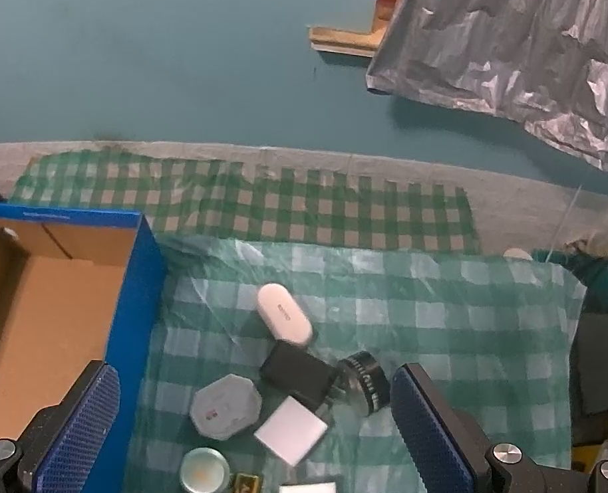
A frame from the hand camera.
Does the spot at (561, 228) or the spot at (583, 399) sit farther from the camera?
The spot at (561, 228), it's more distant.
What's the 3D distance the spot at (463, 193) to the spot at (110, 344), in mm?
About 881 millimetres, straight-line.
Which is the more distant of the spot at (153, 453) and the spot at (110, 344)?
The spot at (153, 453) is farther.
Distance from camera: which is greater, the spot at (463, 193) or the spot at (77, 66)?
Farther: the spot at (463, 193)
